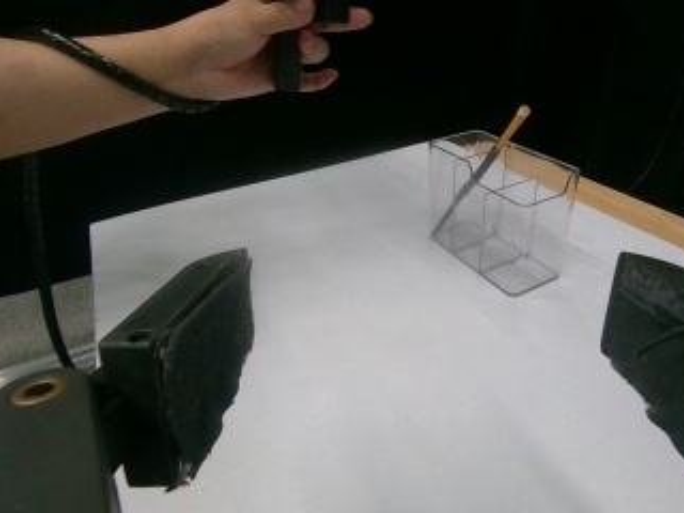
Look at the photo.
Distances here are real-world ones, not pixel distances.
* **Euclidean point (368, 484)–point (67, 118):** 322 mm
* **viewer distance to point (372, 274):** 425 mm
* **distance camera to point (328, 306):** 392 mm
